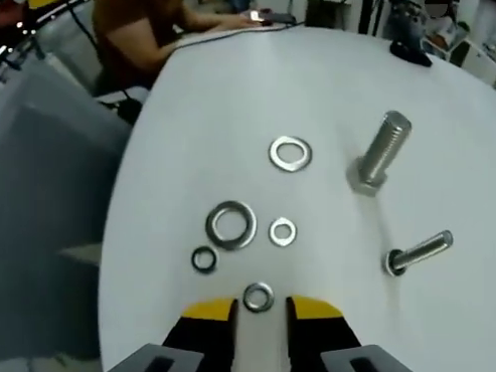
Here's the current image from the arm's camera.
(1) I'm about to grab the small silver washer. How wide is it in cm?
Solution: 1.9 centimeters
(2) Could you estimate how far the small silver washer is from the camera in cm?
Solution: 12.5 centimeters
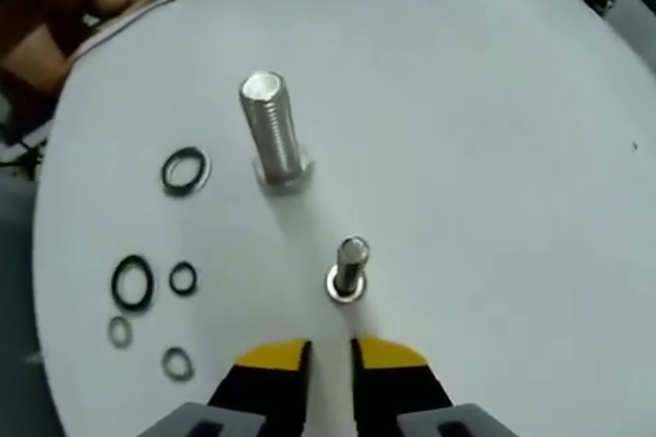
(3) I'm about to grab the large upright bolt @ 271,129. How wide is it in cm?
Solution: 1.8 centimeters
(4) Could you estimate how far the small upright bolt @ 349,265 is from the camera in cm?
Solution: 9.1 centimeters
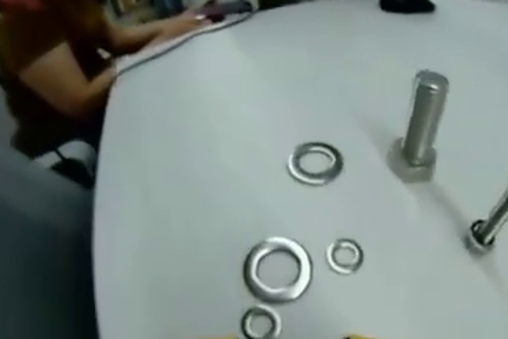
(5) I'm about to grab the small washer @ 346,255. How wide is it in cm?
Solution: 1.9 centimeters
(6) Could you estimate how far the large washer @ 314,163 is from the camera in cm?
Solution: 18.9 centimeters
